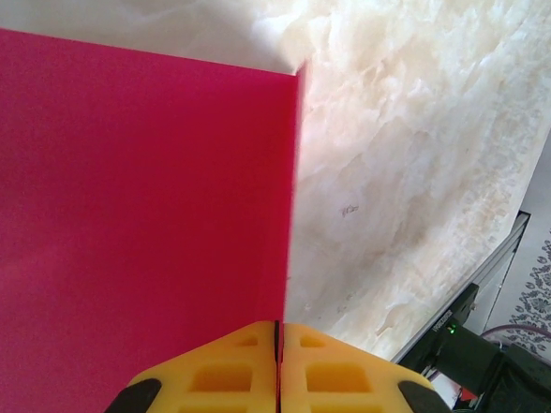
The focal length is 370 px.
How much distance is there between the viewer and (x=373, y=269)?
0.249 m

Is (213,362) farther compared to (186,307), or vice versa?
(186,307)

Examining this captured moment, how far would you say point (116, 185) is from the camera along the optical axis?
10.1 cm

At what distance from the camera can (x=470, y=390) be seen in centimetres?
40.9

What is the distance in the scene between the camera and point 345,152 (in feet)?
0.569

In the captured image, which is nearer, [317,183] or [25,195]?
[25,195]

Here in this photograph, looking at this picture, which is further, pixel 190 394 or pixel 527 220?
pixel 527 220

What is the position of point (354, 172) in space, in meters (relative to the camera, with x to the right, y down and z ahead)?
(0.040, -0.017, 0.186)

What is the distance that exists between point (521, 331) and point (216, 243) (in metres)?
0.772

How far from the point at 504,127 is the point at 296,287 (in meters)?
0.273

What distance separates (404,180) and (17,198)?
202 mm

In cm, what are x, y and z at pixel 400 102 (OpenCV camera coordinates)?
(6.5, -5.4, 19.1)

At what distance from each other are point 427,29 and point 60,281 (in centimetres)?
19.3

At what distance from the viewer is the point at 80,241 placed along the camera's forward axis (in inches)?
3.94

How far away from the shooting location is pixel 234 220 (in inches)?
5.38

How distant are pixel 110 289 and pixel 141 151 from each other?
4.4 cm

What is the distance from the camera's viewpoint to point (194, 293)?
0.136 meters

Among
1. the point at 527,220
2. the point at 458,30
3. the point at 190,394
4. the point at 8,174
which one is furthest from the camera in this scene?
the point at 527,220

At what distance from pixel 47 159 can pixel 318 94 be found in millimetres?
98

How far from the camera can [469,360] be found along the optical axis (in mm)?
408

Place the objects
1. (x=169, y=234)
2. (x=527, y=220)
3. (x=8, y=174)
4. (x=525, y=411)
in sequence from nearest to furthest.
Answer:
(x=8, y=174), (x=169, y=234), (x=525, y=411), (x=527, y=220)

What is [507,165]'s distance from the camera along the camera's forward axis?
1.284ft

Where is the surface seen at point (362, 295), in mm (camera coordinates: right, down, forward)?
(59, 61, 252)
